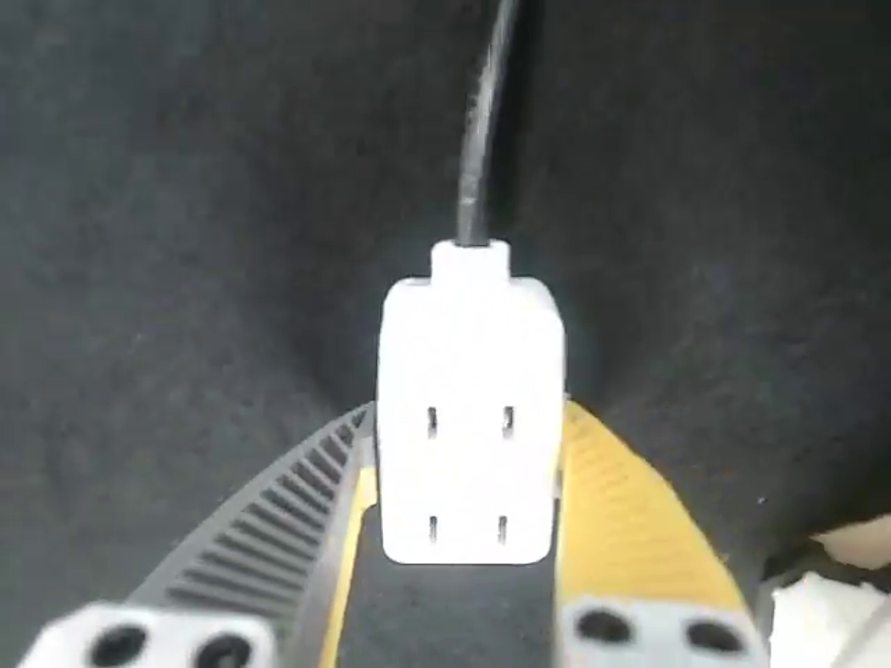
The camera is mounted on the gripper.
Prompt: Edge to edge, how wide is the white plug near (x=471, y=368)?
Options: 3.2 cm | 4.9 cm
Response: 3.2 cm

